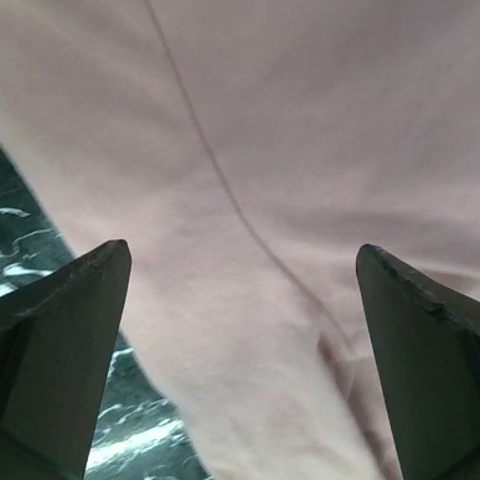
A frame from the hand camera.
**How far is the fingertip position from the pink cloth at [256, 86] in cm? Number only.**
6.0

